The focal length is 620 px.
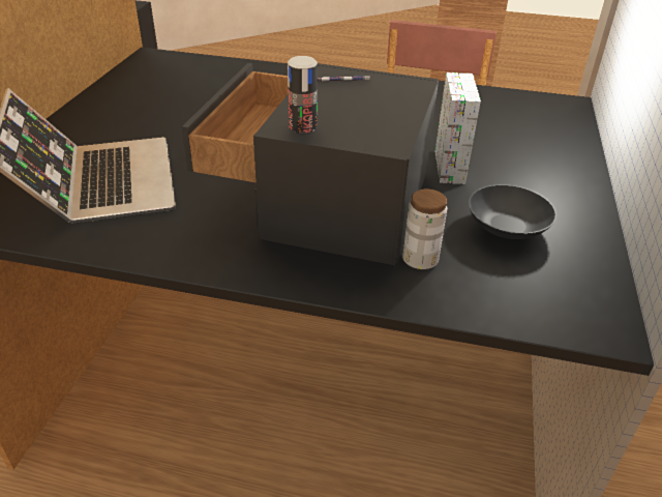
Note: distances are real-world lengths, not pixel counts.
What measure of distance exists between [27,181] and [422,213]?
80.6cm

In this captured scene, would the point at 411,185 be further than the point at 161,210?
No

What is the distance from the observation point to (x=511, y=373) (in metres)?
2.169

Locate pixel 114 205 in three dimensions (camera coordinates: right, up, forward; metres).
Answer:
(-0.481, 0.095, 1.380)

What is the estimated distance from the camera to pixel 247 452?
189.6 centimetres

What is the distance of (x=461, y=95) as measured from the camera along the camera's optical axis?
4.570ft

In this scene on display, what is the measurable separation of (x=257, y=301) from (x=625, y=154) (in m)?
0.919

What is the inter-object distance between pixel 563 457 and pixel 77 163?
1.411 metres

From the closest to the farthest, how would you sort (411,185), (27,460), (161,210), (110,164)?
(411,185) < (161,210) < (110,164) < (27,460)

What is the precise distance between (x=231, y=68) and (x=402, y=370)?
1171 millimetres

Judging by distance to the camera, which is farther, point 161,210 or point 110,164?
point 110,164

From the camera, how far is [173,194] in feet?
4.666

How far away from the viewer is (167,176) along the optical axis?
1480mm

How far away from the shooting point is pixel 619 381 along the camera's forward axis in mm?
1230

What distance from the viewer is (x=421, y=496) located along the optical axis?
1797mm

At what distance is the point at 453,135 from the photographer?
4.678 feet

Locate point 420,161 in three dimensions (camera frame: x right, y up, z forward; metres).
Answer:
(0.191, 0.187, 1.330)

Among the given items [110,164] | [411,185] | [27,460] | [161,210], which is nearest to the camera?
[411,185]

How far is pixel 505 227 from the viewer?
1361mm

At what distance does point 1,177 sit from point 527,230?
4.020ft

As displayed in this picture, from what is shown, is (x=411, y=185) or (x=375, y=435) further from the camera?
(x=375, y=435)

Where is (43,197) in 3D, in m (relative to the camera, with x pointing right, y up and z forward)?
(-0.598, 0.107, 1.297)

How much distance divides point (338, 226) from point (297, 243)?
10.8 cm
